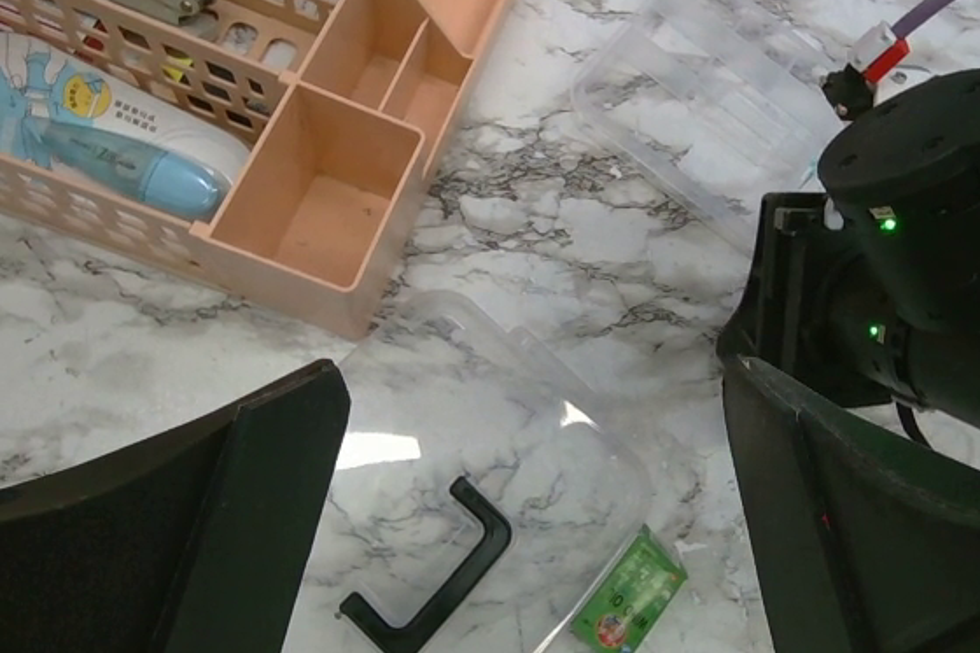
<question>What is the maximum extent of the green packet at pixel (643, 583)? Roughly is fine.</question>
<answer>6 centimeters.</answer>
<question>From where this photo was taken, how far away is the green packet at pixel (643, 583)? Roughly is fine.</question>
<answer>34 centimeters.</answer>
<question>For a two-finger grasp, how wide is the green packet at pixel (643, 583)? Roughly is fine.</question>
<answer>3 centimeters.</answer>
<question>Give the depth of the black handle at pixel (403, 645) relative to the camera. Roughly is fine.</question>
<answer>30 centimeters.</answer>
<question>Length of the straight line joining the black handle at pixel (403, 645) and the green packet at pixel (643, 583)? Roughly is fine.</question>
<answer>12 centimeters.</answer>
